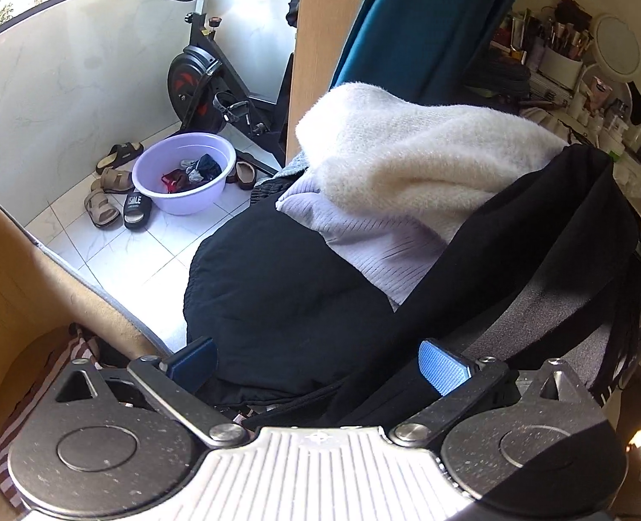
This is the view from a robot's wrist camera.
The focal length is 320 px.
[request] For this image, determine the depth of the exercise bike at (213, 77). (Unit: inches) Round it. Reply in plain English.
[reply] It's about 44 in away.
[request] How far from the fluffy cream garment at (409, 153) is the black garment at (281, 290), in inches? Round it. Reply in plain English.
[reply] My estimate is 9 in.
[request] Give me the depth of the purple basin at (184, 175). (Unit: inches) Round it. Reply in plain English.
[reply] Maybe 51 in.
